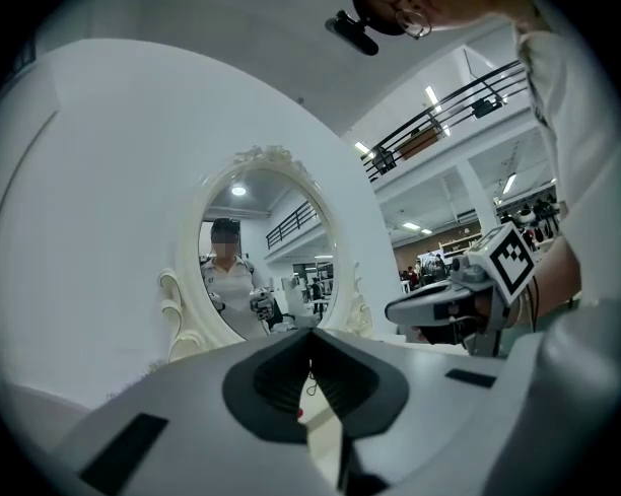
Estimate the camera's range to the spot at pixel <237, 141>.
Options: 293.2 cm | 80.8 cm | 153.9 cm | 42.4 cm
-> 42.4 cm
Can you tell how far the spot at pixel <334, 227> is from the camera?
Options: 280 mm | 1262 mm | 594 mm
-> 594 mm
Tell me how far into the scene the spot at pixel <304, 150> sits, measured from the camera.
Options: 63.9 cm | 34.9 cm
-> 63.9 cm
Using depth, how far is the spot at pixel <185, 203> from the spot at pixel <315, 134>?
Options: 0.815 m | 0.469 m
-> 0.815 m
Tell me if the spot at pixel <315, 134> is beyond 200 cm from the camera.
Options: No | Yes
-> No
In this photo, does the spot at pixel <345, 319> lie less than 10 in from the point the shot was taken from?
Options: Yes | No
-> No
